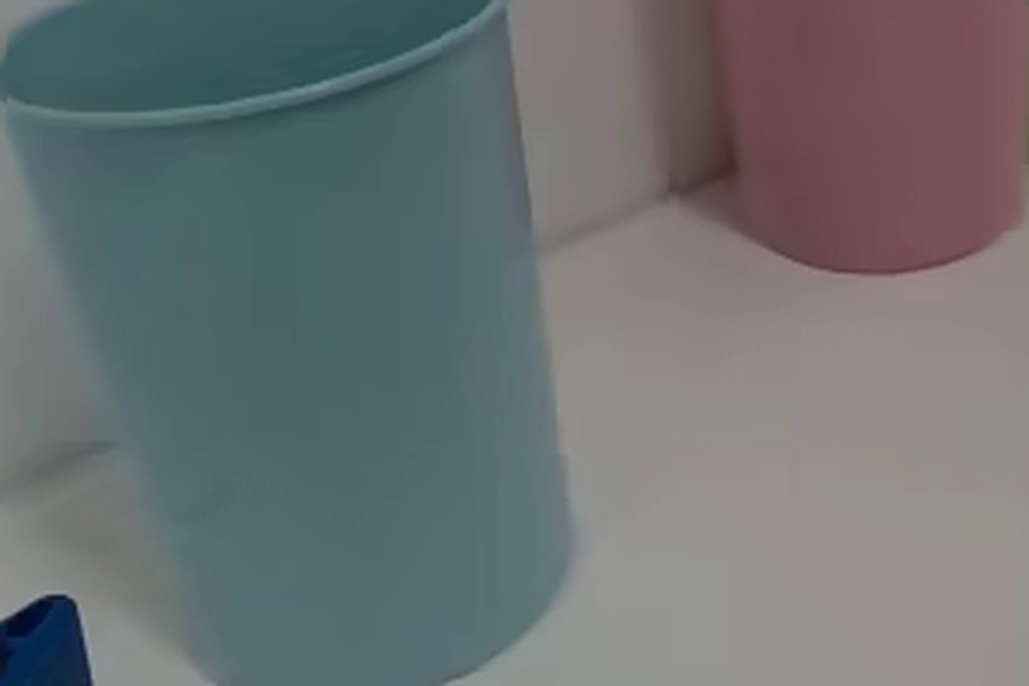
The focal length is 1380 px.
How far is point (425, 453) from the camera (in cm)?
43.2
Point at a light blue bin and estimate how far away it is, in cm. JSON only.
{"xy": [302, 320], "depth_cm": 39.5}
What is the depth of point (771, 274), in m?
0.697
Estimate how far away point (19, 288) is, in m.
0.582
